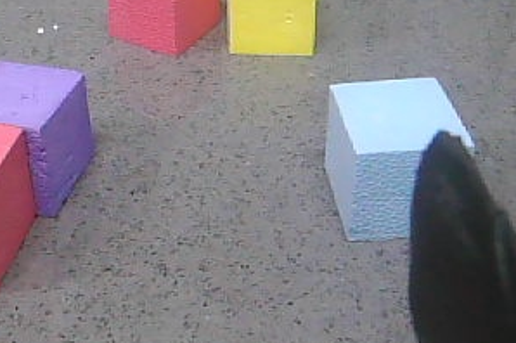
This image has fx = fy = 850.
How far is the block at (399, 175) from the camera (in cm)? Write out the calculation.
Real size ≈ 8.2 cm
Endpoints: (392, 81), (405, 236)
Apparent size = √((405 - 392)² + (236 - 81)²) = 156 px
Depth = focal length · real size / apparent size = 850 · 8.2 / 156 = 44.7 cm
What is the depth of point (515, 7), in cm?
65.1
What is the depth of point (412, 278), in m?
0.113
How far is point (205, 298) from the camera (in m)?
0.414
